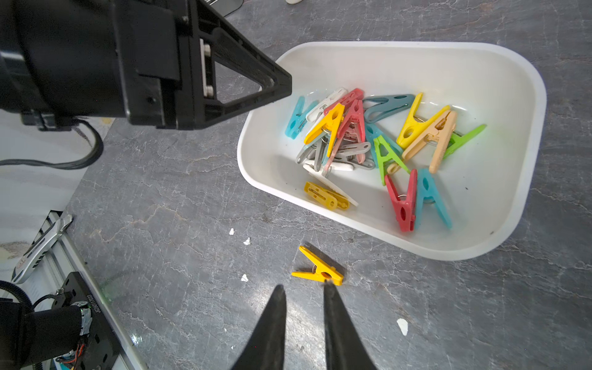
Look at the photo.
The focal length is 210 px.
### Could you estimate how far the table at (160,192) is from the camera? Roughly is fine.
Somewhere near 37 centimeters.

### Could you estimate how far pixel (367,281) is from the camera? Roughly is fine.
Somewhere near 21 centimeters.

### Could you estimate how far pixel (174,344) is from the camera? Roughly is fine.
Somewhere near 28 centimeters.

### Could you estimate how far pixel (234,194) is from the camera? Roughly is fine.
Somewhere near 31 centimeters.

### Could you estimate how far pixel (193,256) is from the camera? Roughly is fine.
Somewhere near 31 centimeters.

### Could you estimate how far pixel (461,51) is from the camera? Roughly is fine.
Somewhere near 17 centimeters.

